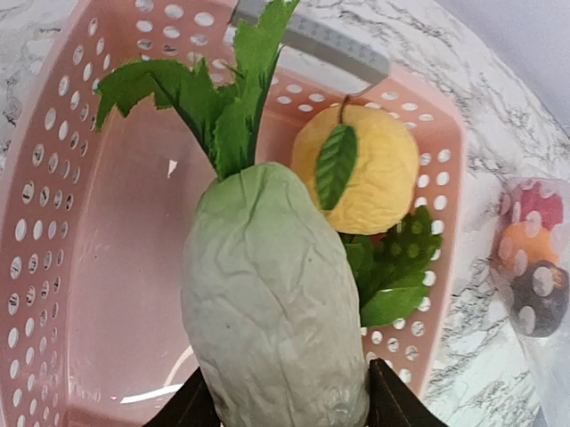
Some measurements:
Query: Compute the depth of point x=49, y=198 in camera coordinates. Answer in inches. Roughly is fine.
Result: The distance from the camera to point x=49, y=198 is 4in.
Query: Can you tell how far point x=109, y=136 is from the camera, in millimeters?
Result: The camera is separated from point x=109, y=136 by 154mm.
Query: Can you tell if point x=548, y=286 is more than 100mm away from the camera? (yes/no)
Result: yes
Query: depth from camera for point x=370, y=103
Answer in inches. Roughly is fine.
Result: The depth of point x=370, y=103 is 6in.
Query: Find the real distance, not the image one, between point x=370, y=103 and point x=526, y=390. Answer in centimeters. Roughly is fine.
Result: From point x=370, y=103 to point x=526, y=390 it is 60cm.
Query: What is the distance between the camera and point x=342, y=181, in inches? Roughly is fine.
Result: Point x=342, y=181 appears at a camera distance of 5in.
